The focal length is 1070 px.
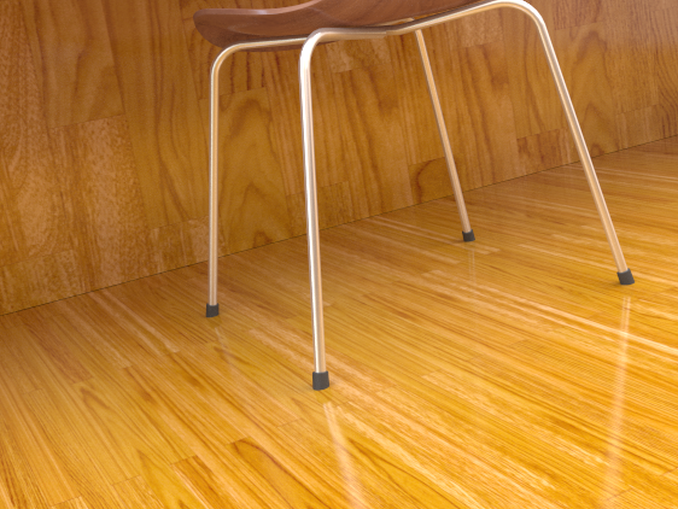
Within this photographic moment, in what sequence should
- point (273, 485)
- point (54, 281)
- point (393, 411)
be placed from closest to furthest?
point (273, 485) < point (393, 411) < point (54, 281)

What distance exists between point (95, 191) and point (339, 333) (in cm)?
57

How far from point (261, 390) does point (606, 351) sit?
0.36 m

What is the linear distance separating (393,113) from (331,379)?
81 centimetres

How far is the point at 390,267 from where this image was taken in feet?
5.01

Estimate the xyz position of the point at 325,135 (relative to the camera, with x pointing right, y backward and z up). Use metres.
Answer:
(-0.02, -1.80, 0.20)

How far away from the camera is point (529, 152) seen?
1984mm

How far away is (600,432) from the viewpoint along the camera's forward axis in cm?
91

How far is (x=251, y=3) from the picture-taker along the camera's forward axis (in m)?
1.71

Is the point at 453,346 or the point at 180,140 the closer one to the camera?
the point at 453,346

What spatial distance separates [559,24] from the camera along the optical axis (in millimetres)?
1970

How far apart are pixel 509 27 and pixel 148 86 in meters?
0.68

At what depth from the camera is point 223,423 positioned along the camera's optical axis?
3.52 ft

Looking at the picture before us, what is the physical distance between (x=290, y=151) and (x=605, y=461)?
1.03 m

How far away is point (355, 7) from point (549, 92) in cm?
94

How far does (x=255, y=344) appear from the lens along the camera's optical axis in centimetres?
130

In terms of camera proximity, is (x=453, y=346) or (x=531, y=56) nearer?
(x=453, y=346)

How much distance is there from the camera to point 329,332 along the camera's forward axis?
4.23 ft

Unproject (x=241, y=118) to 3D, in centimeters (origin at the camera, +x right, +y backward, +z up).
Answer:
(-16, -174, 22)

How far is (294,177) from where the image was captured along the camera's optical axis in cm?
179

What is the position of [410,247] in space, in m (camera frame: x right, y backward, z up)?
(0.11, -1.61, 0.01)

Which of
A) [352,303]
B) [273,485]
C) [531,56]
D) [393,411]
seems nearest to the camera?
[273,485]

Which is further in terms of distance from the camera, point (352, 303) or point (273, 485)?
point (352, 303)
